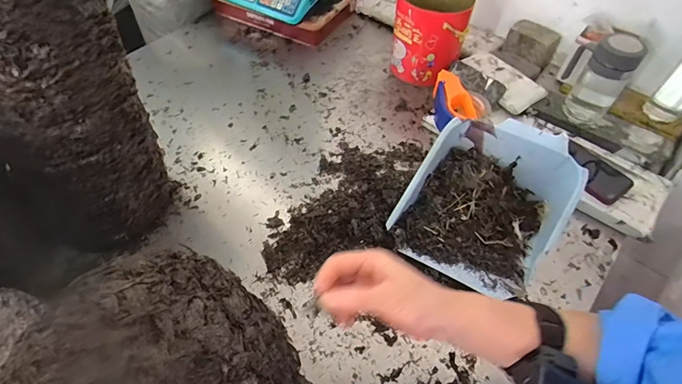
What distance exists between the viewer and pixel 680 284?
792 millimetres

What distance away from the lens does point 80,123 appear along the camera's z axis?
1.675 ft

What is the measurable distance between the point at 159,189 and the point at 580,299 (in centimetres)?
75.8

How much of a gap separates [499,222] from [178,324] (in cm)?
57.1

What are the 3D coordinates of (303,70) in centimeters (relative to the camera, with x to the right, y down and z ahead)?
(-10.2, -32.7, 101.7)

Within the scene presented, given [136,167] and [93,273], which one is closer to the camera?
[93,273]

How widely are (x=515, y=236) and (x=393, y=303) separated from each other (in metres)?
0.444

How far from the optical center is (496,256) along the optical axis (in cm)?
65.8

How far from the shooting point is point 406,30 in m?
0.906

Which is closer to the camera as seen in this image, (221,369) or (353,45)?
(221,369)

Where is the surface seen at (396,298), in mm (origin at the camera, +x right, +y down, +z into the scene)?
(48, 91, 325)

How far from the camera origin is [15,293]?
1.264ft

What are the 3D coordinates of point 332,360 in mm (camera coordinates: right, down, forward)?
(-13, 253, 567)

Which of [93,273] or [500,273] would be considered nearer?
[93,273]

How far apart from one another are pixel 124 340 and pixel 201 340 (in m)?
0.054

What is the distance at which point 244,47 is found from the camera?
1108mm

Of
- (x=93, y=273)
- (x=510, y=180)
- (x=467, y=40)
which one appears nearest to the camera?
(x=93, y=273)

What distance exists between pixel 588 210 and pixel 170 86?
99.9 cm

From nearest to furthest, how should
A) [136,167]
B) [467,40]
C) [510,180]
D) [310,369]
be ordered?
[310,369] → [136,167] → [510,180] → [467,40]

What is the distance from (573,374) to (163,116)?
90.4cm

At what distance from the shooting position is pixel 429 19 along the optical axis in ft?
2.820

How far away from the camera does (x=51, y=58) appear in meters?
0.447

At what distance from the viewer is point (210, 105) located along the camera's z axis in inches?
36.70
